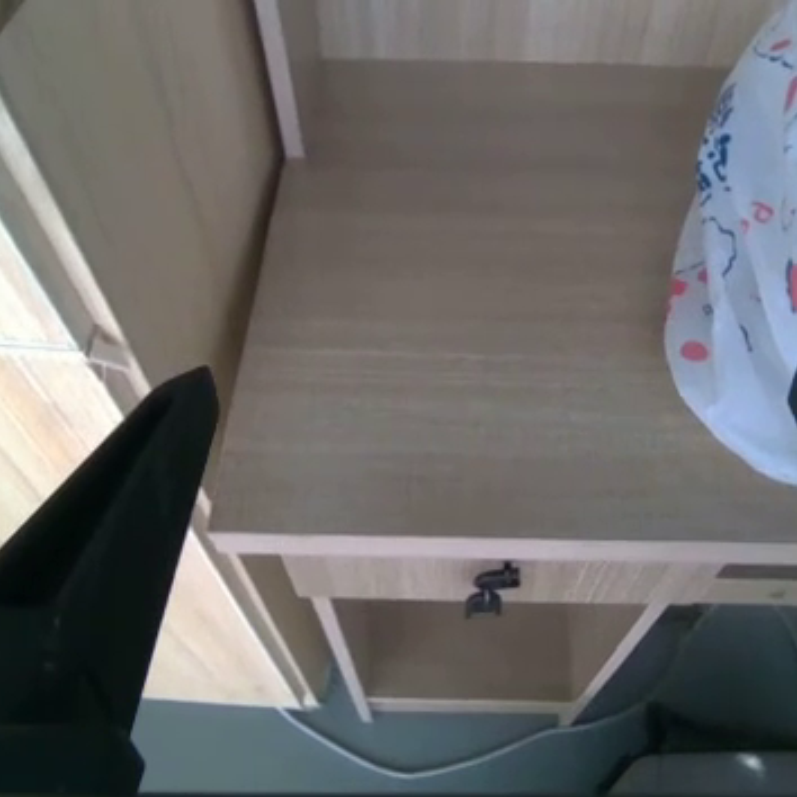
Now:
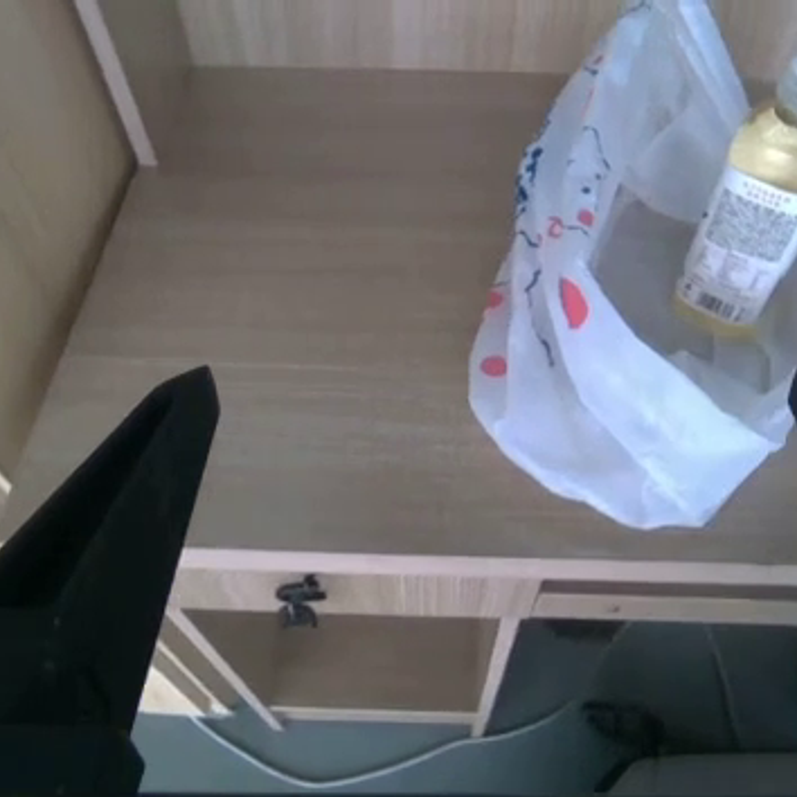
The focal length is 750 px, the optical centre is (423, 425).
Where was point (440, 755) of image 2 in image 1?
[528, 744]
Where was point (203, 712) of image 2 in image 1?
[298, 704]
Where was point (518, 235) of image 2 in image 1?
[707, 222]
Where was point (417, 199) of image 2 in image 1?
[570, 189]
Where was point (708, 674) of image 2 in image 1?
[791, 662]
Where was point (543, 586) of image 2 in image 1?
[722, 571]
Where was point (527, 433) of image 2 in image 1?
[744, 420]
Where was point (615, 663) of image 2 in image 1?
[699, 652]
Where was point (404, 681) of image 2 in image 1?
[499, 671]
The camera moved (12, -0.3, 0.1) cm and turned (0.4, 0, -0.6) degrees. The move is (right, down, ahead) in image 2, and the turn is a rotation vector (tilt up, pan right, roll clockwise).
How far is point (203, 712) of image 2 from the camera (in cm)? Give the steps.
In image 1: (298, 704)
Lens distortion: small
With the camera's turn undone = (298, 704) rotated by (-0.4, 0, 0.6) degrees = (295, 709)
Disparity in x = 295 - 203 = 92 px
Pixels from centre = 295 - 423 = -128 px
Depth = (focal length · move right - pixels from centre · move ahead) / disparity = (750 · 12 - (-128) · 0.1) / 92 = (9000 - (-12.8)) / 92 = 9012.8 / 92 = 98.0 cm
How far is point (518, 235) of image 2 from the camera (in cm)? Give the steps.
In image 1: (707, 222)
Lens distortion: small
With the camera's turn undone = (707, 222) rotated by (-0.4, 0, 0.6) degrees = (709, 231)
Disparity in x = 709 - 518 = 191 px
Pixels from centre = 709 - 423 = 286 px
Depth = (focal length · move right - pixels from centre · move ahead) / disparity = (750 · 12 - 286 · 0.1) / 191 = (9000 - 28.6) / 191 = 8971.4 / 191 = 47.0 cm
